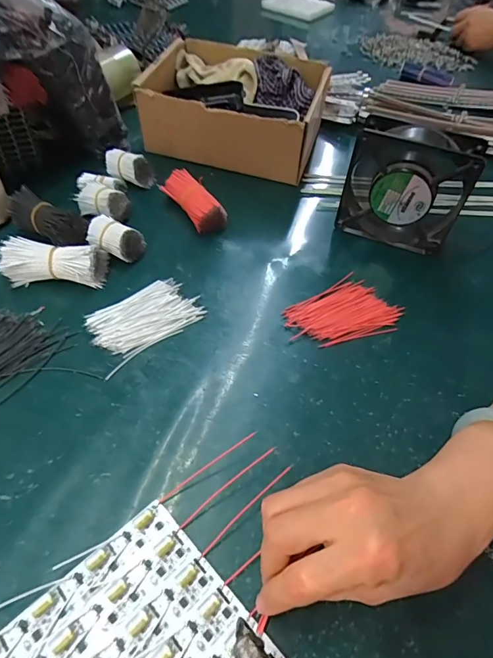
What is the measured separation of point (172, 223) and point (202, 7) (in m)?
1.143

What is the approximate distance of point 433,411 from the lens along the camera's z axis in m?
0.342

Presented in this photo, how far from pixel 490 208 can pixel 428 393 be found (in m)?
0.307

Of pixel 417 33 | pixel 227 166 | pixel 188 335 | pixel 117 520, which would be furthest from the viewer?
pixel 417 33

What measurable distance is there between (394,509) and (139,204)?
0.417 meters

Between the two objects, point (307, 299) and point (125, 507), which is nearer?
point (125, 507)

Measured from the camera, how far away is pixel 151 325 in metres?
0.372

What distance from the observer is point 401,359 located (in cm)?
37.3

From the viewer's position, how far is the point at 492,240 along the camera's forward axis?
0.487 m

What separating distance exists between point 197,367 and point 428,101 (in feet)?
2.088

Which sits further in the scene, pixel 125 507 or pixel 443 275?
pixel 443 275

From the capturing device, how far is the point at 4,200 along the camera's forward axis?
0.435 metres

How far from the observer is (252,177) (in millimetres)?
533

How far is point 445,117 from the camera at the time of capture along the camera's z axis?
596 millimetres

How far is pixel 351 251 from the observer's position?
0.476m

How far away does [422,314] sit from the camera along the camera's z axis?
409mm

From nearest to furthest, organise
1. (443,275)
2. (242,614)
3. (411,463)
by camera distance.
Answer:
(242,614), (411,463), (443,275)

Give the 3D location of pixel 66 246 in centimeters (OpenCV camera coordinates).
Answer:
(-17.1, -7.9, 39.6)

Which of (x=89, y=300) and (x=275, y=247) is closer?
(x=89, y=300)

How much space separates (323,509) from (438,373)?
19.9 cm

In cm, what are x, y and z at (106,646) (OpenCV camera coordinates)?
(-8.0, 18.1, 23.5)

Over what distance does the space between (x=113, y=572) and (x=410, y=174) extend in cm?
40.9

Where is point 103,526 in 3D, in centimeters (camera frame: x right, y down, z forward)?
(-9.5, 13.1, 27.5)
